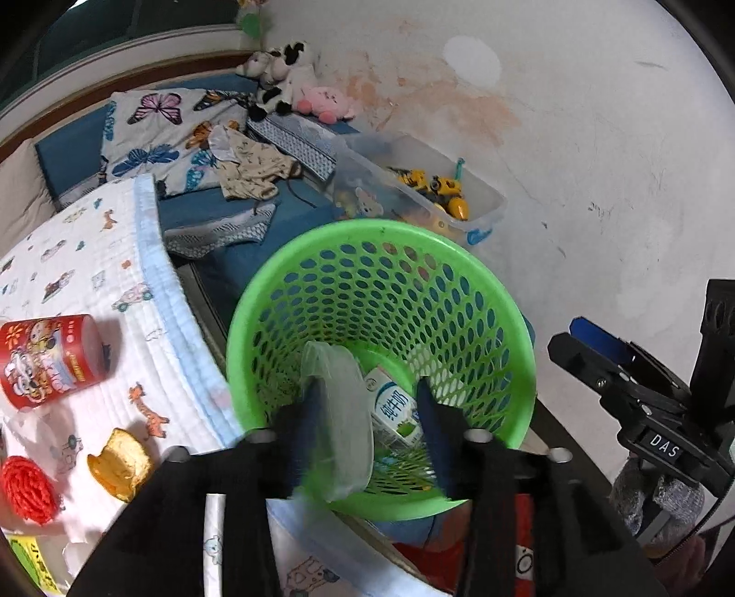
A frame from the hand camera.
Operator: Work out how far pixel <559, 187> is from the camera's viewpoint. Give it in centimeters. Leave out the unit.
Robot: 56.1
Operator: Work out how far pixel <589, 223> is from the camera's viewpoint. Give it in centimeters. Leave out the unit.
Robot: 54.3
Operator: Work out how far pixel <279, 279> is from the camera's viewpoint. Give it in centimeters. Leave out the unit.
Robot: 24.4
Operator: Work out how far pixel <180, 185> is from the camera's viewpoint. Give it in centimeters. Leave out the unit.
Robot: 71.6
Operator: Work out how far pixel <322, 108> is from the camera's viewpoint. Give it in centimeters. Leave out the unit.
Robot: 81.6
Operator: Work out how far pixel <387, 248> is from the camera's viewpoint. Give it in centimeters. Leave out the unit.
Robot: 30.2
